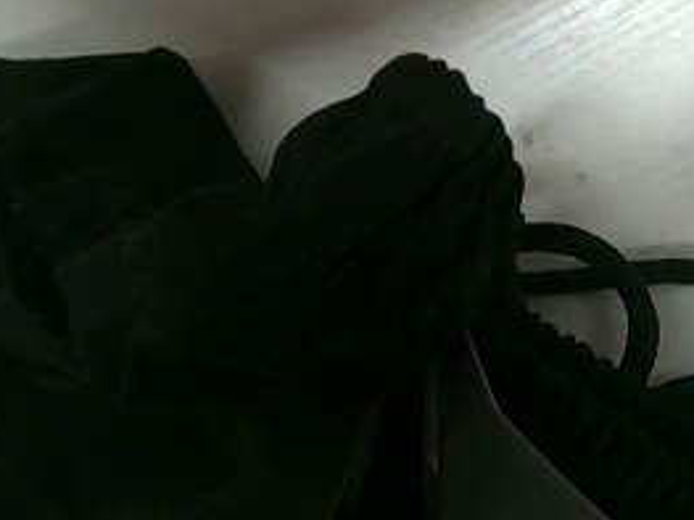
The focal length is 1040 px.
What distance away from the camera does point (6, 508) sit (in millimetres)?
243

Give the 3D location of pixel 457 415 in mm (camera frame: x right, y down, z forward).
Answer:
(11, 16, 106)

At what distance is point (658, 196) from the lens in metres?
0.201

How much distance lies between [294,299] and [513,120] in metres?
0.100

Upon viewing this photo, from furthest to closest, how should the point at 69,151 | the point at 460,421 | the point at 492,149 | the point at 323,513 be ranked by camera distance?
the point at 69,151
the point at 492,149
the point at 460,421
the point at 323,513

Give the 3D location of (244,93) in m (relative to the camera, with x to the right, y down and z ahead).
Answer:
(-0.022, -0.036, 0.225)

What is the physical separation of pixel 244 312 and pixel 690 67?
11.5 centimetres

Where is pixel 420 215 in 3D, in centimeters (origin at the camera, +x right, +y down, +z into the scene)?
(0.9, -0.6, 12.8)

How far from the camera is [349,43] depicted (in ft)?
0.706

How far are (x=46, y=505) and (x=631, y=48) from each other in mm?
157

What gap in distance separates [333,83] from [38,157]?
0.197 ft

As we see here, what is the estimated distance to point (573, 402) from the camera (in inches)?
6.07

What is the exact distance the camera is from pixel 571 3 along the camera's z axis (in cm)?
19.9

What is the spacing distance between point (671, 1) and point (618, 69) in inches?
0.65

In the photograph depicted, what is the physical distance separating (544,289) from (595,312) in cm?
1.1

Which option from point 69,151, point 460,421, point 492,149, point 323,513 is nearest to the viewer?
point 323,513

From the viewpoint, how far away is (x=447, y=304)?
0.128 m

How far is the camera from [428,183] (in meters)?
0.129

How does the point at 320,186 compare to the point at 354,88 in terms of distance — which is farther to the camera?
the point at 354,88

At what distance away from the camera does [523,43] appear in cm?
20.4

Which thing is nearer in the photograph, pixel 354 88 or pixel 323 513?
pixel 323 513

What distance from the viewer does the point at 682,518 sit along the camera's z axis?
6.03 inches

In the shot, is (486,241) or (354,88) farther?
(354,88)
